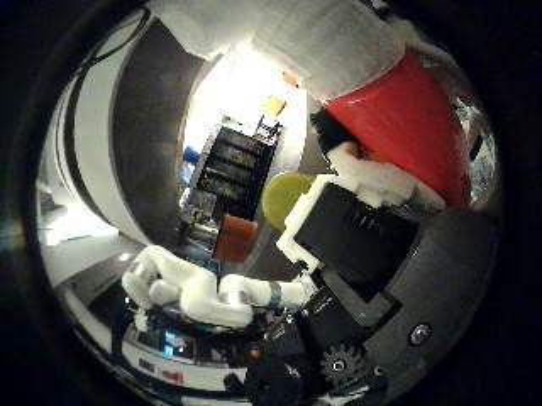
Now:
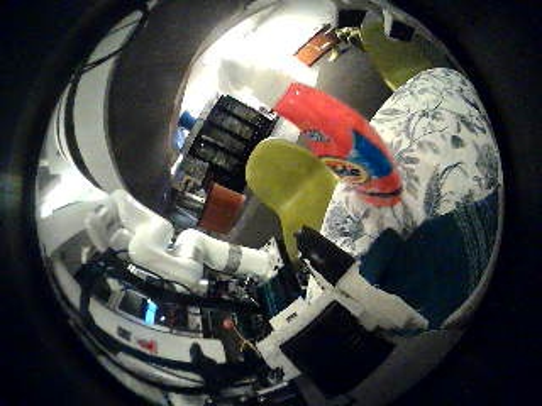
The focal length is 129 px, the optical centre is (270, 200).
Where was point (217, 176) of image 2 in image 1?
[227, 207]
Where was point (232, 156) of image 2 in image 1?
[238, 185]
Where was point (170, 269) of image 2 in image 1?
[223, 318]
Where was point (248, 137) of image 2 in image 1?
[251, 166]
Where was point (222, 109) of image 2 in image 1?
[223, 140]
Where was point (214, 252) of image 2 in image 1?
[258, 293]
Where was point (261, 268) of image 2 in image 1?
[299, 297]
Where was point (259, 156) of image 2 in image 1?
[274, 188]
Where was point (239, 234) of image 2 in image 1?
[256, 261]
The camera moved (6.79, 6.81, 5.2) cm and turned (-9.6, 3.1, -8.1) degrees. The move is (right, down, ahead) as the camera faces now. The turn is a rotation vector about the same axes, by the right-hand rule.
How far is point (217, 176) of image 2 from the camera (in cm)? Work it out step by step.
In image 1: (227, 207)
Lens distortion: small
With the camera's turn undone = (227, 207) rotated by (9.6, -3.1, 8.1) degrees = (220, 178)
Shift in x = 220 - 217 = 3 px, too small to triangulate
Estimated depth: about 348.7 cm
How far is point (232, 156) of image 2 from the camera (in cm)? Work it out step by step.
In image 1: (238, 185)
Lens distortion: small
With the camera's turn undone = (238, 185) rotated by (9.6, -3.1, 8.1) degrees = (233, 157)
Shift in x = 233 - 232 = 1 px, too small to triangulate
Estimated depth: about 355.8 cm
